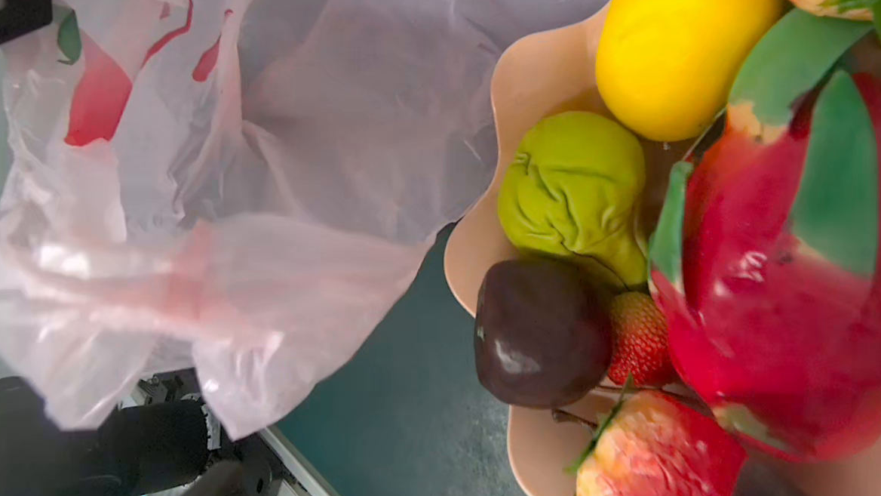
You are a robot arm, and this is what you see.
1. Which way would a fan aimed from the dark purple round fruit at (543, 318) at the yellow fruit at (699, 3) push the air, left or right as seen by the camera?
(A) right (B) left
A
2. Would moving the dark purple round fruit at (543, 318) a bit to the right, as the camera sees it, bring it sideways closer to the yellow fruit at (699, 3)?
(A) yes (B) no
A
